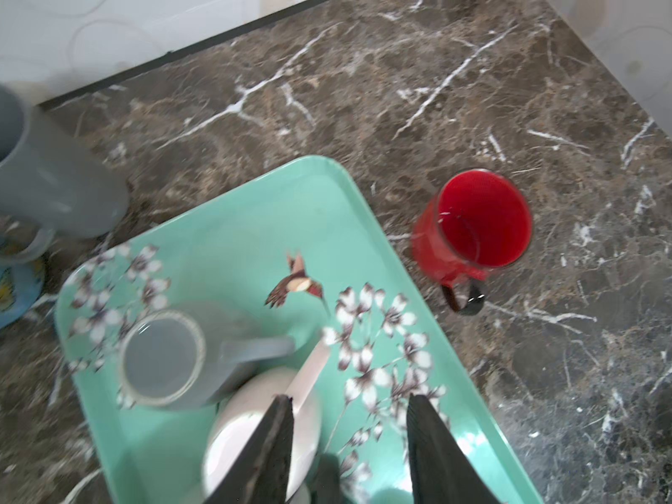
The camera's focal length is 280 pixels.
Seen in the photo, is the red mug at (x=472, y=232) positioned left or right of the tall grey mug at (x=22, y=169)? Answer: right
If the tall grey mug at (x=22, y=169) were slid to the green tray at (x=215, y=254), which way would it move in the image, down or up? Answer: down
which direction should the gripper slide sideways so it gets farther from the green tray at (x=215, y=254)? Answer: right
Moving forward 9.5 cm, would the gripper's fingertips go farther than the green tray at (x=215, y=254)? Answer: no
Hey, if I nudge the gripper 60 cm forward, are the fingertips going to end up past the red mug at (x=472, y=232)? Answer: yes
